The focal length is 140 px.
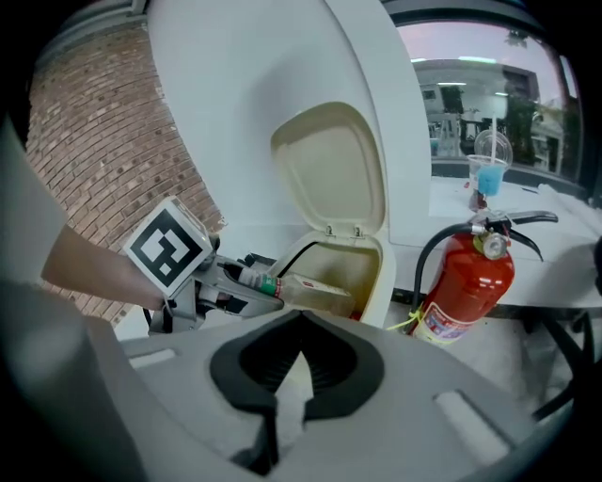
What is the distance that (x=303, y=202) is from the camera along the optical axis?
0.304 metres

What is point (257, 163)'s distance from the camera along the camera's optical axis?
46.9 cm

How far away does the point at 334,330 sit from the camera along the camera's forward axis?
0.074 metres

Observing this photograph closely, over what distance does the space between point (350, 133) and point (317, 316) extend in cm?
21.5

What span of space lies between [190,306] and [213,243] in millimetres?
81

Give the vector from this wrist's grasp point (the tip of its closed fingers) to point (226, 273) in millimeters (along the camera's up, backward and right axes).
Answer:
(12, -63, -92)

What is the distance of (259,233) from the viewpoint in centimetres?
78.5

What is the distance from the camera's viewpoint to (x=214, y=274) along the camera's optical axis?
153mm

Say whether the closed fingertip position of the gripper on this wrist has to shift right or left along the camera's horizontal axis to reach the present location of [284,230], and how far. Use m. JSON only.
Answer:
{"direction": "left", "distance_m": 0.073}

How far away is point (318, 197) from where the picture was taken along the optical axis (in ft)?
0.912

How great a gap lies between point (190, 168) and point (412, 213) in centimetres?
118.3

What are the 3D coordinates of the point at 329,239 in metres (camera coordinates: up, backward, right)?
(0.005, -0.313, 0.061)

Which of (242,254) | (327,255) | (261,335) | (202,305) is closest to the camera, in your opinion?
(261,335)

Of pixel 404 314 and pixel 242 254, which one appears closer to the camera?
pixel 404 314

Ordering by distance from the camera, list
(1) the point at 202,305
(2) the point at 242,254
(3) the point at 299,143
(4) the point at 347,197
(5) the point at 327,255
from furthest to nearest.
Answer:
(2) the point at 242,254
(5) the point at 327,255
(4) the point at 347,197
(3) the point at 299,143
(1) the point at 202,305

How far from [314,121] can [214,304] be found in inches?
10.83

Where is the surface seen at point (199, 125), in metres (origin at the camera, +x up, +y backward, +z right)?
(0.570, -0.489, -0.504)

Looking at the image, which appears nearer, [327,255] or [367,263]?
[367,263]

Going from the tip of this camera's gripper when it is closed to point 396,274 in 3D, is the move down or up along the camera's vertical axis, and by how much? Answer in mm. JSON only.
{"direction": "down", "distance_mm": 53}

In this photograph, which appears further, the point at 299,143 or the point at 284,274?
the point at 284,274

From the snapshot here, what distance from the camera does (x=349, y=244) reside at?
0.282 m

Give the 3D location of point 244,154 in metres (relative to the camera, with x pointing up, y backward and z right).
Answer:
(0.334, -0.474, -0.225)

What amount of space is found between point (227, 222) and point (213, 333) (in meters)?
1.085

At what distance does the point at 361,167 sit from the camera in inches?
7.37

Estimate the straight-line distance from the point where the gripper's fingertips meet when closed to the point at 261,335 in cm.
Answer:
4.2

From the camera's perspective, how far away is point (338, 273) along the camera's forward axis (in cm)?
40.2

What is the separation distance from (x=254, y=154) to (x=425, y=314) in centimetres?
68.9
